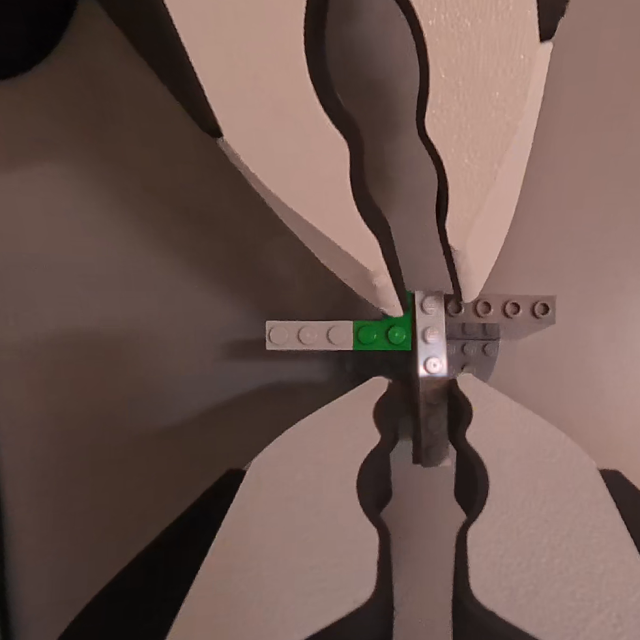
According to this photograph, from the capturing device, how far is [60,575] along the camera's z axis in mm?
227

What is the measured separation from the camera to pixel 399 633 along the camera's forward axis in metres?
0.194

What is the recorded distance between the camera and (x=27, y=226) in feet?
0.804

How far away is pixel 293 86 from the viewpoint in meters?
0.113

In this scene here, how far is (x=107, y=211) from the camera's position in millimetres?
239

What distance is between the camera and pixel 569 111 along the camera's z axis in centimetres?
20.4

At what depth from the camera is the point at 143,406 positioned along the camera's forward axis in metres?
0.228

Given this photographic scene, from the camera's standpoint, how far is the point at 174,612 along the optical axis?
0.225 ft
